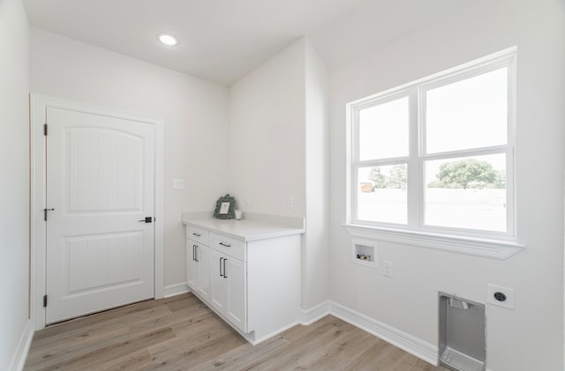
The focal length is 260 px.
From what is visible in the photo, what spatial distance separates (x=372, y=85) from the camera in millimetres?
2305

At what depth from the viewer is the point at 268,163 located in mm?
2855

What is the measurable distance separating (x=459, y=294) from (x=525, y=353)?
1.35ft

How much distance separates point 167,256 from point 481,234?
3035 mm

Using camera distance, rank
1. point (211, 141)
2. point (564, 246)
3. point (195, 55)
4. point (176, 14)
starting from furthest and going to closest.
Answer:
point (211, 141) → point (195, 55) → point (176, 14) → point (564, 246)

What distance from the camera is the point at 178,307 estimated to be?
272 centimetres

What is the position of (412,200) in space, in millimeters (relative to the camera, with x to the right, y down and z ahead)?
(1072, 124, 2109)

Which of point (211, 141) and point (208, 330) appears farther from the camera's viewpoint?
point (211, 141)

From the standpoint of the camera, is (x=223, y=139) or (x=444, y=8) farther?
(x=223, y=139)

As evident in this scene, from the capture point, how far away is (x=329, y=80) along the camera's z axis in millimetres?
2648

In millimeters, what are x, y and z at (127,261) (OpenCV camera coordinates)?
(-1663, 815, 2750)

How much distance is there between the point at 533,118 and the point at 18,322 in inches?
144

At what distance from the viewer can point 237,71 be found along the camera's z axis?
3.15 metres

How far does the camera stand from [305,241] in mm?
2395

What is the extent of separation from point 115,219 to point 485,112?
339 cm

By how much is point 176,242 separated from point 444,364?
2.79m

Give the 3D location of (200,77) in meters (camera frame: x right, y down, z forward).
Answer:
(-1.05, -1.38, 3.29)

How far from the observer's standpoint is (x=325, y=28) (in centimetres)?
233

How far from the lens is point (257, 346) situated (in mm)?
2027

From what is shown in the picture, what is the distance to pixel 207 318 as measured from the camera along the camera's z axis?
2467mm

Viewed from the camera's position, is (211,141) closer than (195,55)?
No

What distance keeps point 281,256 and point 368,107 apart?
1.63 m

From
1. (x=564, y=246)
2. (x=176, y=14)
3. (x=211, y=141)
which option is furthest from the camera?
(x=211, y=141)
